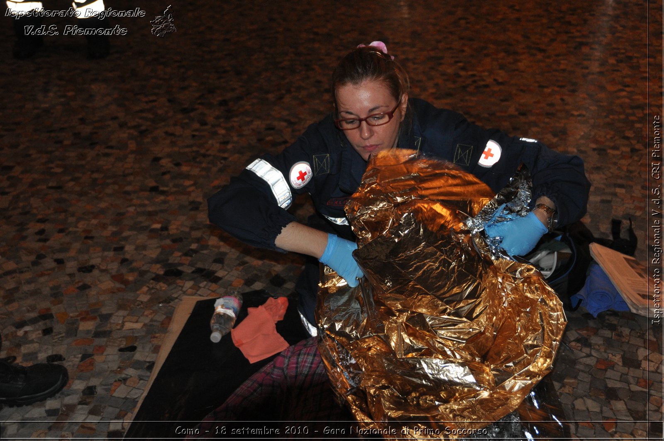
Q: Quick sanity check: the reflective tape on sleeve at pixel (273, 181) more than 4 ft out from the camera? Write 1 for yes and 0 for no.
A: 1
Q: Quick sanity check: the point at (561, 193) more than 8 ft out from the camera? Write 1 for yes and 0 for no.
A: 0
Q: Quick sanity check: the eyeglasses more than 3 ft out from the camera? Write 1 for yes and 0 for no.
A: 1
